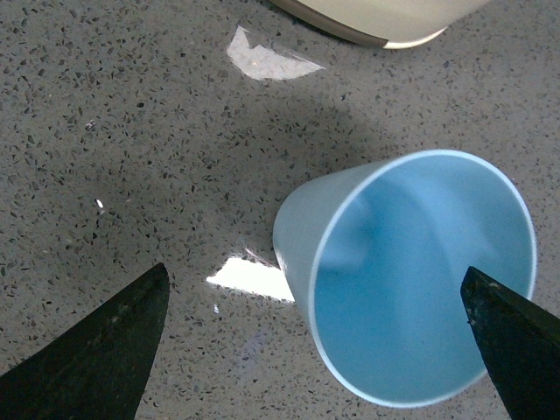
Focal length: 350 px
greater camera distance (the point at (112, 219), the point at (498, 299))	The point at (112, 219).
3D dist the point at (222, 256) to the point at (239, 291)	0.02 meters.
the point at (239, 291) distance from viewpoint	0.17 meters.
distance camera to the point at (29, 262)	0.14 meters.
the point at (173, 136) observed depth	0.15 meters.
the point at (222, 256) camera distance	0.17 meters.
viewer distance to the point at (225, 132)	0.16 meters.
